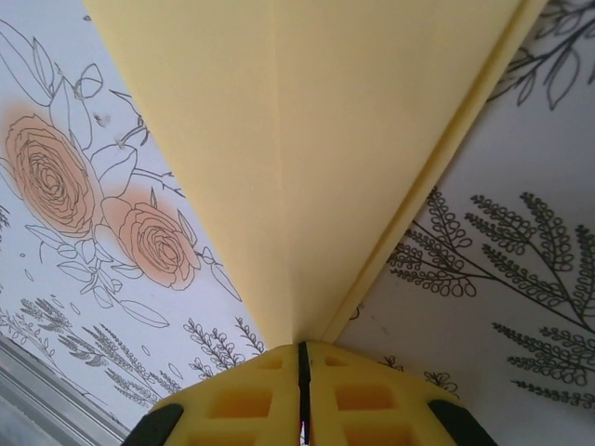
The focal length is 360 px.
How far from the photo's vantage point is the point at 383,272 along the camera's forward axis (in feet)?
0.24

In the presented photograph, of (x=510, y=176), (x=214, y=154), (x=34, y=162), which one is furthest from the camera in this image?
(x=34, y=162)

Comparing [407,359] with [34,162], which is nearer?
[407,359]

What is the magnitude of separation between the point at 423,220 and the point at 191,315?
0.242 feet

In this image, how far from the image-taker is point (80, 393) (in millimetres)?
171

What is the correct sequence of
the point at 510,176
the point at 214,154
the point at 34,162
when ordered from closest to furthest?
the point at 510,176
the point at 214,154
the point at 34,162

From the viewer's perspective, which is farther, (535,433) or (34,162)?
(34,162)

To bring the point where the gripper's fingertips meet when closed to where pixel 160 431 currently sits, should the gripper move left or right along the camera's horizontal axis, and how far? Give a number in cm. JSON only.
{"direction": "left", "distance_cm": 2.3}

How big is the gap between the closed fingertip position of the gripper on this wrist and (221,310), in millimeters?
27

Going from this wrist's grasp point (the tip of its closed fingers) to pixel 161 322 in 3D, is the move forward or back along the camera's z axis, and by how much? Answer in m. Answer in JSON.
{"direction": "forward", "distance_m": 0.022}

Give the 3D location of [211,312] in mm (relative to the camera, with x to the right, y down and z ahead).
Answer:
(-25, 25, 103)

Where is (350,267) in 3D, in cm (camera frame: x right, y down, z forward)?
(1.0, 0.9, 7.5)

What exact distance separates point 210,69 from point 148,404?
135 millimetres

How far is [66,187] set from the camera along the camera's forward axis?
0.351ft

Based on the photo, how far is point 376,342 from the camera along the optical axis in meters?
0.08

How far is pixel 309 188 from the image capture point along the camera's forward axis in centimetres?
7.0

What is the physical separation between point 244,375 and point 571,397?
0.06 meters

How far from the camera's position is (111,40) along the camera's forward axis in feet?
0.26

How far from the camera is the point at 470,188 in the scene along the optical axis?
60 millimetres

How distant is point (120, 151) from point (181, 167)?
20mm

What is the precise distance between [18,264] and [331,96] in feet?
0.48

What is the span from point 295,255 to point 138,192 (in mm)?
47

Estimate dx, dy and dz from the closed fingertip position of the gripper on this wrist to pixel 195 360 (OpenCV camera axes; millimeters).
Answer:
(-35, 9, 23)

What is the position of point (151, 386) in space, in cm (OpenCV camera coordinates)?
(-5.7, 6.3, 13.7)

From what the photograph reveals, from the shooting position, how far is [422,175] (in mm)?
62

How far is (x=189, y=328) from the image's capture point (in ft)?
0.36

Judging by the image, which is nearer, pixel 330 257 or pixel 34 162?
pixel 330 257
